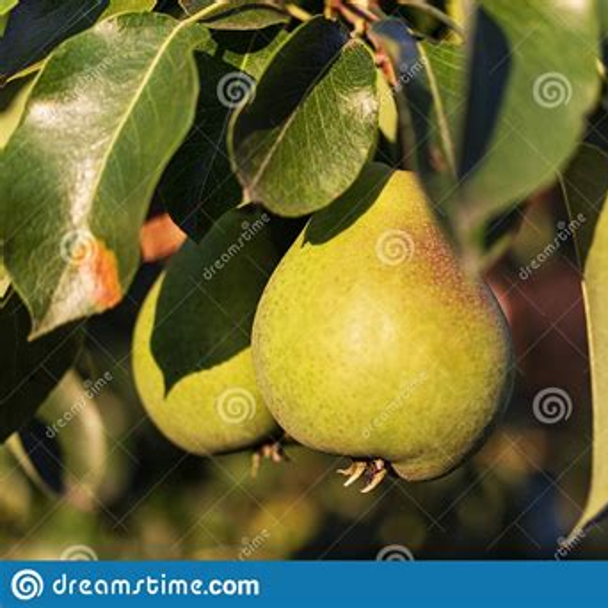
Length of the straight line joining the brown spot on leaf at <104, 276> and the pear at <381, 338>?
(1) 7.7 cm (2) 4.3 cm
1
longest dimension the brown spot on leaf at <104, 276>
1.8 cm.
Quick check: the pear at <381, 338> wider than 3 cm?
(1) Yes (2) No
1
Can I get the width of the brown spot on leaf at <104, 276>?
0.9 cm.
